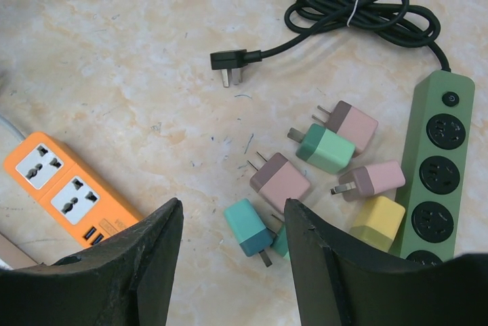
What's the approach-axis offset to the pink plug seen at column 350, row 122 from the fingertips? 135 millimetres
Report the distance the orange socket strip seen at column 90, row 210 lies ahead of the fingertips along the gripper's heading. 59 millimetres
Is the pink plug seen at column 350, row 122 leftwards compared to the claw? Answer yes or no. No
From the wrist camera, does the orange socket strip seen at column 90, row 210 show up left or right of the gripper? Left
